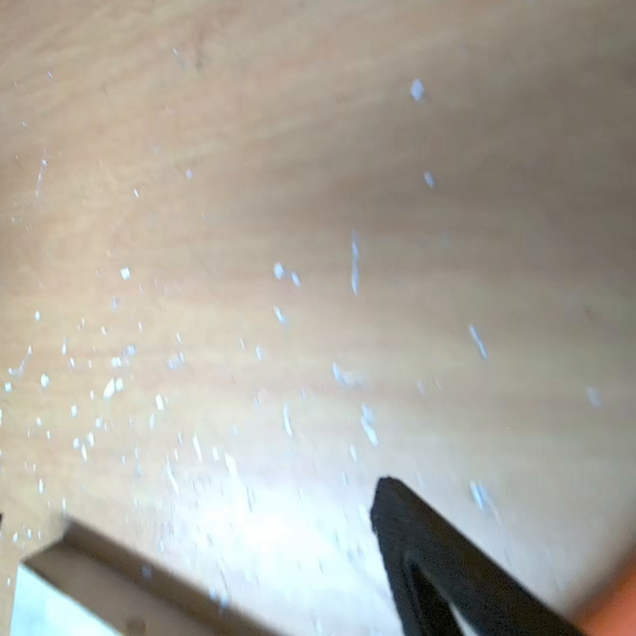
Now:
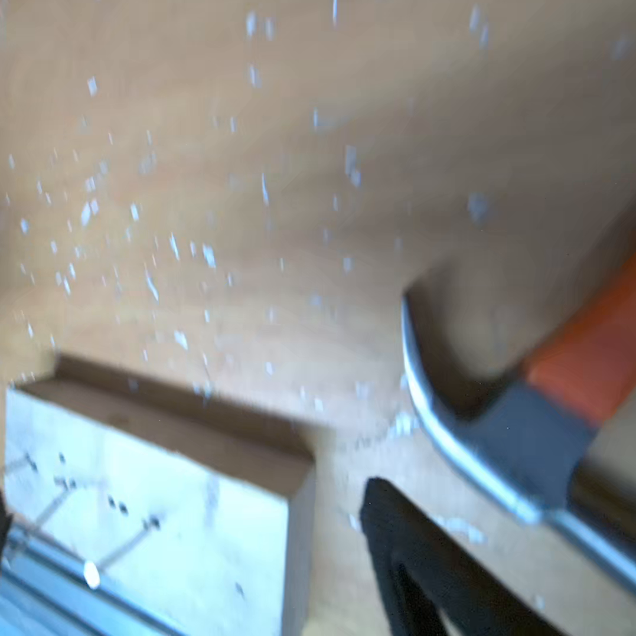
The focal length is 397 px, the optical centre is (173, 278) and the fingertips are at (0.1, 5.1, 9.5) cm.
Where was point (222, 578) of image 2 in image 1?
out of view
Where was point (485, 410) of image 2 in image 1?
out of view
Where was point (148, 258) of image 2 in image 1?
[170, 450]
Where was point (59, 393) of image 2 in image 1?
[73, 576]
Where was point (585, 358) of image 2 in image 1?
out of view
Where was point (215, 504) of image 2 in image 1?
out of view
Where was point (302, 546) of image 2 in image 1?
out of view
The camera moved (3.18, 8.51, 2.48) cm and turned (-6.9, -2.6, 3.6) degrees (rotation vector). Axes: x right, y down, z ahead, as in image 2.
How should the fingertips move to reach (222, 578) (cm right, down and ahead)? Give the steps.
In image 1: out of view, so can't triangulate
Depth: about 18.0 cm
Right of the camera: about 2.2 cm
Down from the camera: about 12.7 cm
From the fingertips = (right, down, depth) - fingertips = (2.2, 12.7, 18.0) - (0.1, 5.1, 9.5) = (2.1, 7.6, 8.5) cm
If I closed now, would that point be between the fingertips? no
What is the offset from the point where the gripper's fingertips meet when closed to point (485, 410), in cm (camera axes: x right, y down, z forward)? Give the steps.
In image 1: out of view, so can't triangulate
Depth: about 14.7 cm
Right of the camera: about 11.5 cm
Down from the camera: about 4.6 cm
From the fingertips = (right, down, depth) - fingertips = (11.5, 4.6, 14.7) - (0.1, 5.1, 9.5) = (11.4, -0.5, 5.2) cm
If I closed now, would that point be between the fingertips? no
